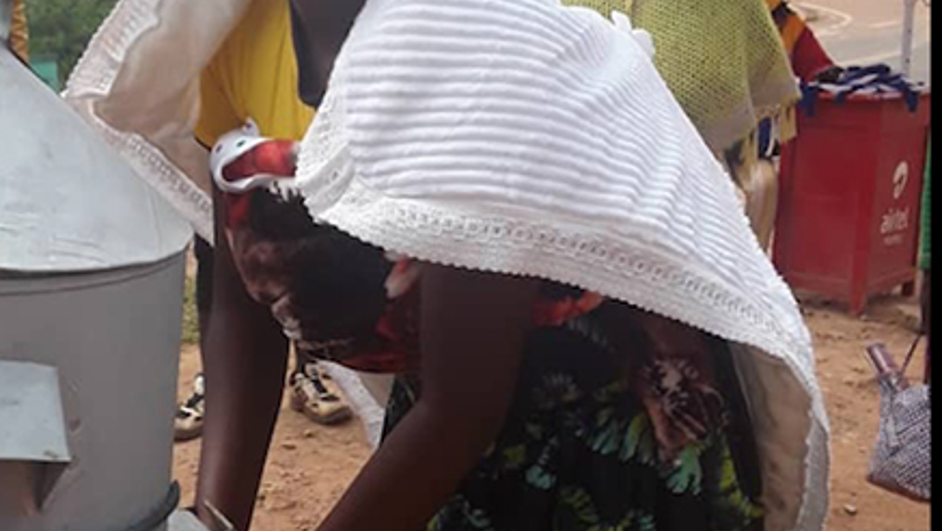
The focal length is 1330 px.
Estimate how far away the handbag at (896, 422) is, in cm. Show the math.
Edge pixels: (908, 352), (909, 499)
Physical size ≈ 34.2 cm
Size in pixels = √((909 − 908)² + (499 − 352)²) = 147 px
Depth = focal length × physical size ÷ size in pixels = 1330 × 34.2 ÷ 147 = 309.4 cm
